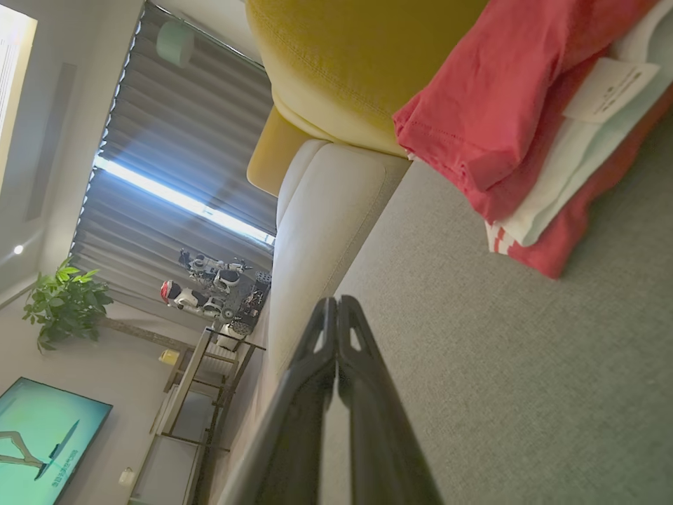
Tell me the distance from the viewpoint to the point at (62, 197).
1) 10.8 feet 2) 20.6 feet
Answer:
1
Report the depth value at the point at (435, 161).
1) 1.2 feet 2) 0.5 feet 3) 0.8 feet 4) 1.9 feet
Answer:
3
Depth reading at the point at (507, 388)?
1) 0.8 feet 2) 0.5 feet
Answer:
2
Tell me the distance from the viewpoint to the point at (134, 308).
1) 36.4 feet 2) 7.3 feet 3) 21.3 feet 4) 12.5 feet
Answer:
4
